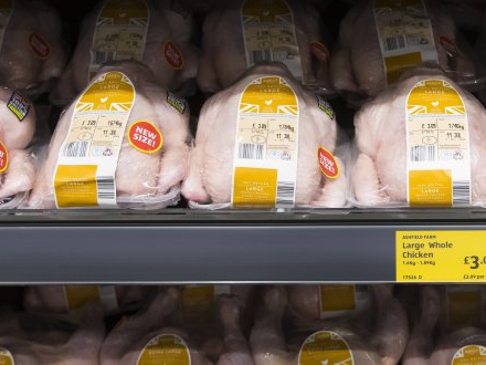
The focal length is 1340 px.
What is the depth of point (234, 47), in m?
1.413
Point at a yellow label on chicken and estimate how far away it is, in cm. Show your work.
Position in the image: (94, 143)
Edges: (75, 206), (116, 71)
Size in pixels = sqrt((116 - 75)**2 + (206 - 71)**2) = 141 px
Physical size ~ 13.2 cm
Distance from the camera = focal length * physical size / size in pixels = 1340 * 13.2 / 141 = 125.4 cm
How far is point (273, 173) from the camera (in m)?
1.240
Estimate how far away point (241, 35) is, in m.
1.419
